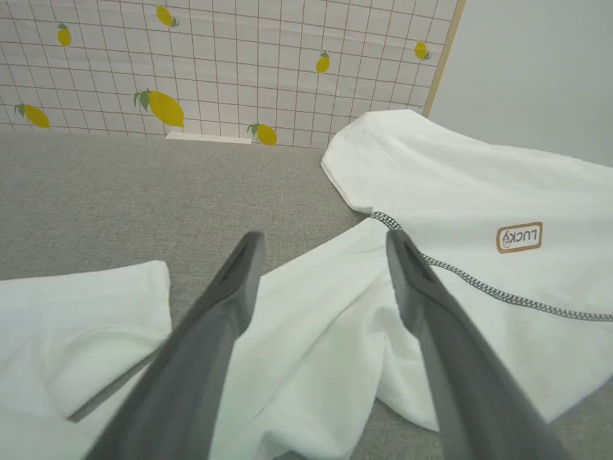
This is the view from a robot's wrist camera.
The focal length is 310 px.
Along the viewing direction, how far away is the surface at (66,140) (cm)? It's about 31.6 centimeters away.
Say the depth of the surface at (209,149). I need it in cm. It's about 33.3 centimeters away.
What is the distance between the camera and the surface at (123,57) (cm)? Looks like 71.4 centimeters.
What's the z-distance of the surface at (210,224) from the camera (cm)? That's 22.5 centimeters.
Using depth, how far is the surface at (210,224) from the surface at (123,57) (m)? About 0.729 meters apart.
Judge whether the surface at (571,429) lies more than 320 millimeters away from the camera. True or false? False
